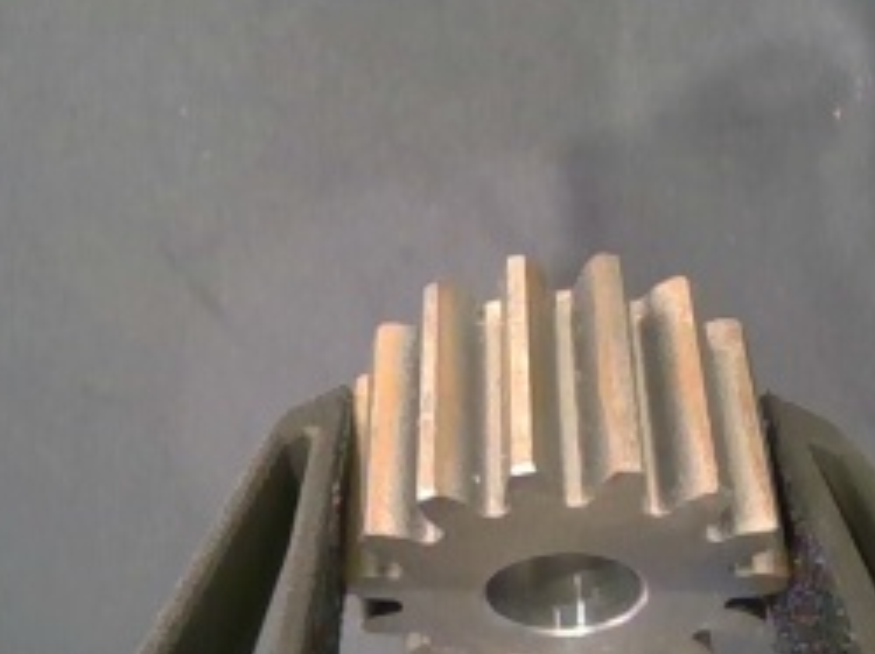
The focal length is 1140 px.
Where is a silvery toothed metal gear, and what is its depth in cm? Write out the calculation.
Pixel: (561, 515)
Edges: (354, 477), (764, 461)
Span in pixels = √((764 − 354)² + (477 − 461)²) = 410 px
Real span ≈ 3.8 cm
Depth = focal length × real span / span in pixels = 1140 × 3.8 / 410 = 10.6 cm
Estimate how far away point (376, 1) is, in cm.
27.1
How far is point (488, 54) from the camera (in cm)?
27.1
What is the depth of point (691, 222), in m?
0.276
